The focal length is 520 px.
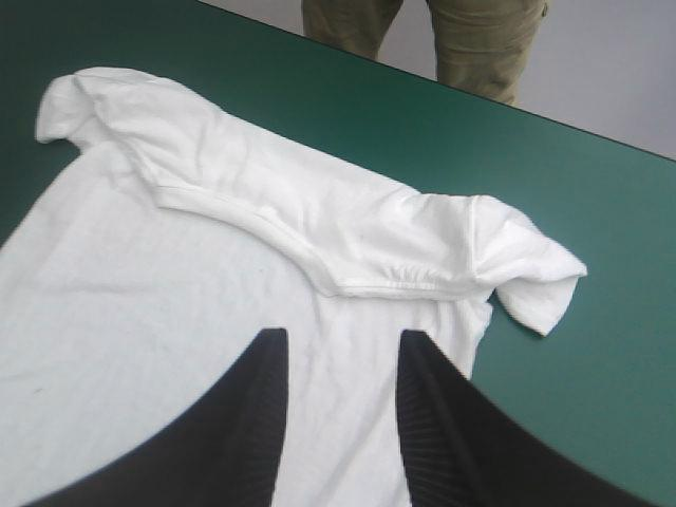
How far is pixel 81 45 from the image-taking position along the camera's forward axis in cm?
61.4

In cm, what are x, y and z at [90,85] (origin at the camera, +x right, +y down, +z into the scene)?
(-26.6, -15.5, 56.8)

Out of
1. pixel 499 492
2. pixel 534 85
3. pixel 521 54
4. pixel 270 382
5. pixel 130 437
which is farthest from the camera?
pixel 534 85

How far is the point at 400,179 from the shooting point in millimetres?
504

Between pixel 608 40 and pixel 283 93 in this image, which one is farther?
pixel 608 40

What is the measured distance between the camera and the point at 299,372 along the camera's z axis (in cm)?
42.8

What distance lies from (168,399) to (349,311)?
163mm

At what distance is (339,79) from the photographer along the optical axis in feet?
1.86

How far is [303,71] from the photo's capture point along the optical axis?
575 millimetres

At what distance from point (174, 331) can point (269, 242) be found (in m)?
0.11

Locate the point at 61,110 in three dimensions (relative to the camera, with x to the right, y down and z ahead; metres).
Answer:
(-0.295, -0.127, 0.564)

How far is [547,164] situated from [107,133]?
0.44 meters

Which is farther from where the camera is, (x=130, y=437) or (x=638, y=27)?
(x=638, y=27)

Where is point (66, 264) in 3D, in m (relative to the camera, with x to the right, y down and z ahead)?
(-0.250, 0.033, 0.486)

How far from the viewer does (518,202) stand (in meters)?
0.48

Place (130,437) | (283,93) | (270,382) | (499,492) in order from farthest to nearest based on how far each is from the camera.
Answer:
1. (283,93)
2. (130,437)
3. (270,382)
4. (499,492)

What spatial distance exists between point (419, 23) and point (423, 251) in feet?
3.94

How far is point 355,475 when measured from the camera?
39.0 cm

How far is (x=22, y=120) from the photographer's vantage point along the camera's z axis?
56.8 cm

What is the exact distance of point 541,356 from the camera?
42.1 centimetres

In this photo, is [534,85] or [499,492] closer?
[499,492]

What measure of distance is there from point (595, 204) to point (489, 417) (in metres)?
0.45

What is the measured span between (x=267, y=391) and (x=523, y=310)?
384 millimetres
